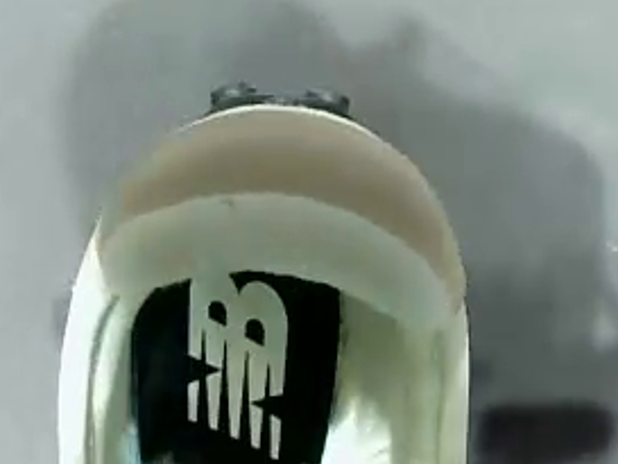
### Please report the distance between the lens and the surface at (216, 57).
~16.6 cm

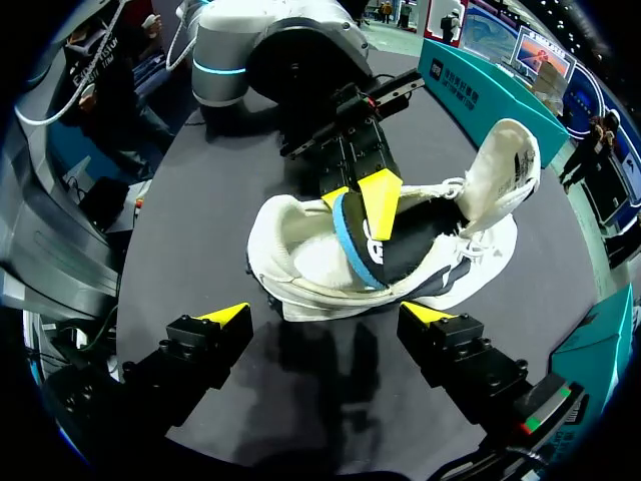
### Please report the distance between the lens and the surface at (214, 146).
~31.0 cm

